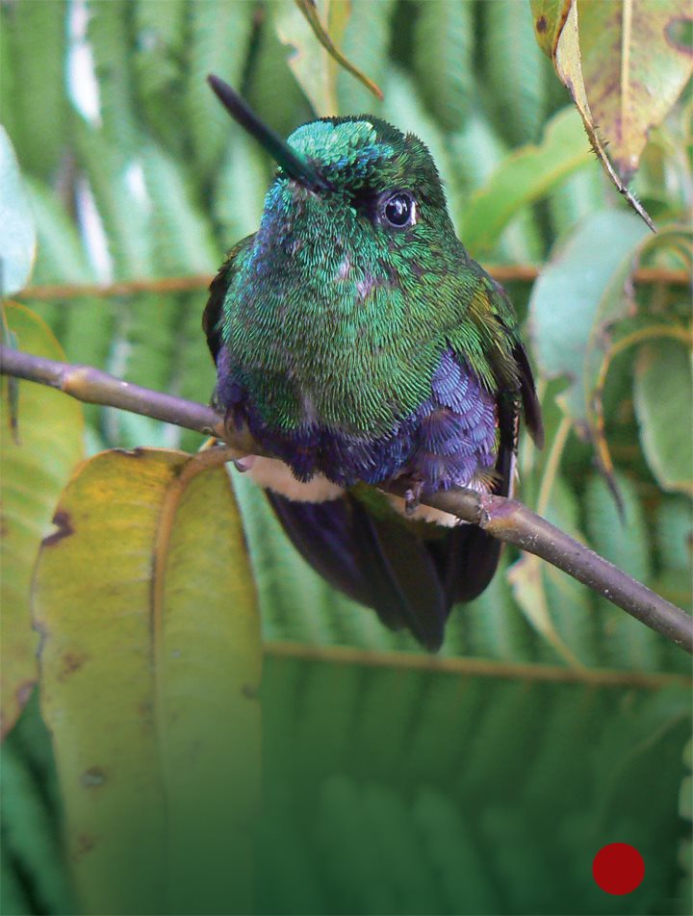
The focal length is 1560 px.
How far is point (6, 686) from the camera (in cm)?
16.1
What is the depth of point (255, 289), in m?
0.16
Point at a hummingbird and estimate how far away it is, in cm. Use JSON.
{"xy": [369, 365], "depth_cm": 16.2}
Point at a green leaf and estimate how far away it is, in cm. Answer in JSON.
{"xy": [583, 300], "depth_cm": 17.9}
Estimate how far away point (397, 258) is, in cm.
16.4
